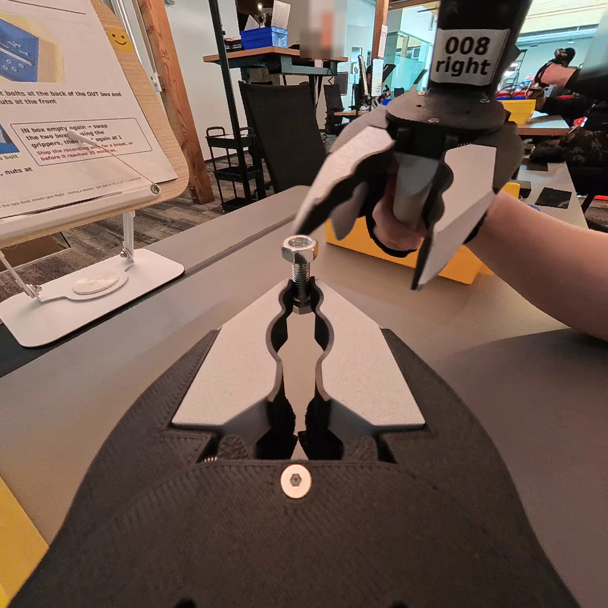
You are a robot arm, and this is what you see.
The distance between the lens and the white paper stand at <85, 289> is 0.386 m.
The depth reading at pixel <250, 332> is 0.094 m.
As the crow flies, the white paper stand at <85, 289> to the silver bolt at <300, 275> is 0.417 m.
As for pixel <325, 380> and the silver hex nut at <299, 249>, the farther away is the silver hex nut at <299, 249>.
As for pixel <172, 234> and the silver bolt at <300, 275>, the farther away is pixel <172, 234>.
